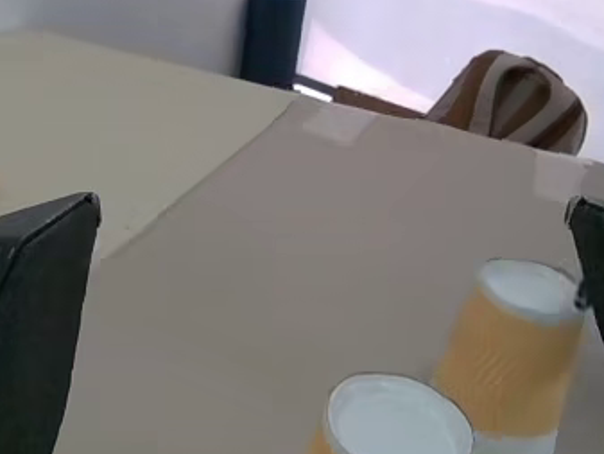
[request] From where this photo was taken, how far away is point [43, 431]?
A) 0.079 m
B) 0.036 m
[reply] A)
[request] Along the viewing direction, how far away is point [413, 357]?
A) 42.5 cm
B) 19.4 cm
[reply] A)
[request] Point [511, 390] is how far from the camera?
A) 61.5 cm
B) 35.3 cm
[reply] B)
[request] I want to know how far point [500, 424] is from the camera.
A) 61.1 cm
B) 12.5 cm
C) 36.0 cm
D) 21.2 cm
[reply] C)
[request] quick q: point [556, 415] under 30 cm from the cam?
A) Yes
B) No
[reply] B)
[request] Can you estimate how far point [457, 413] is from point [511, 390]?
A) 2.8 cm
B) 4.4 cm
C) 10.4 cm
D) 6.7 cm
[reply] C)
